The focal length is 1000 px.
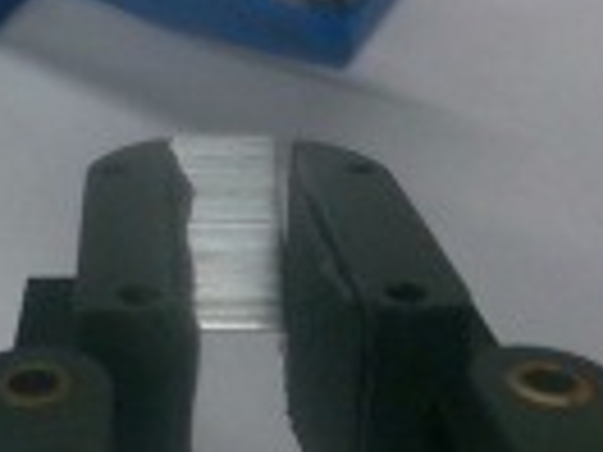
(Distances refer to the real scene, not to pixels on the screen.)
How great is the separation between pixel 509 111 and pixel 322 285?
0.375 ft

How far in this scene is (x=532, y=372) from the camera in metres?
0.07

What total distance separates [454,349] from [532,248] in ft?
0.33

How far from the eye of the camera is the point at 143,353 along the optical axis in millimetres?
75

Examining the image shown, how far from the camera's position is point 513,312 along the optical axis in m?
0.17

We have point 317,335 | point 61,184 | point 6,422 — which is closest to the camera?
point 6,422

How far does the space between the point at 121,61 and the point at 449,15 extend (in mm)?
66

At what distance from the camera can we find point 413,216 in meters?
0.09

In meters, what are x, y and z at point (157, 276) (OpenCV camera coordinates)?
(-0.012, 0.004, 0.078)

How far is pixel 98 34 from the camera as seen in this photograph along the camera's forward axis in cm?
20.3

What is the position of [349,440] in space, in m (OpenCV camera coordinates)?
(0.003, 0.016, 0.078)

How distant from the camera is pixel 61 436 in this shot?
2.50 inches

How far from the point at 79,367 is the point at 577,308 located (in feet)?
0.37

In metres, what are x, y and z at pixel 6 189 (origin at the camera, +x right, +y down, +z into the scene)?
(-0.056, -0.007, 0.181)

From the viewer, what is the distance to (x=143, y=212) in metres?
0.09

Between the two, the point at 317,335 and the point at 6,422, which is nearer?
the point at 6,422

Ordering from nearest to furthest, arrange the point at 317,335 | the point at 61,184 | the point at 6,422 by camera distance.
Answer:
the point at 6,422
the point at 317,335
the point at 61,184

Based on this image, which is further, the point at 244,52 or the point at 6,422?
the point at 244,52

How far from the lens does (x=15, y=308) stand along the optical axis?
0.548 ft

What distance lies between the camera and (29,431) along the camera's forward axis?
64 millimetres

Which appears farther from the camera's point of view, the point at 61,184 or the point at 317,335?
the point at 61,184

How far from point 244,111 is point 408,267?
4.46 inches

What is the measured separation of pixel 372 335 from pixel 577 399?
0.01 meters
